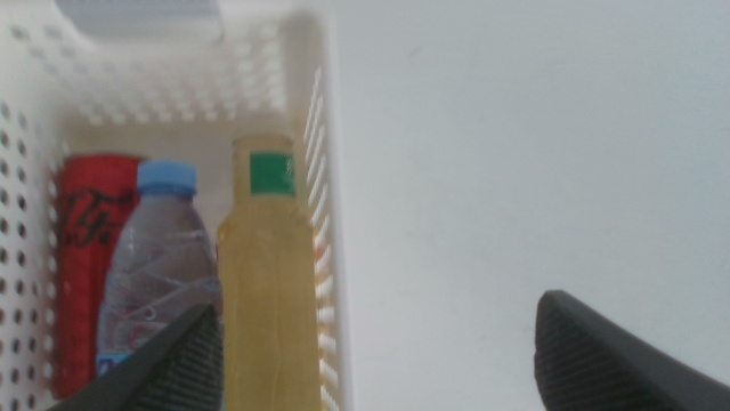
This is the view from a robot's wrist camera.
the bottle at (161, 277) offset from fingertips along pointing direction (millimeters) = 143
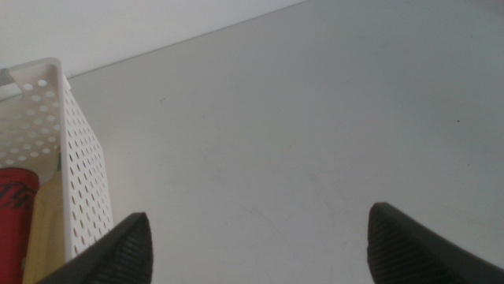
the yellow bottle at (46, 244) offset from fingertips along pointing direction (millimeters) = 172
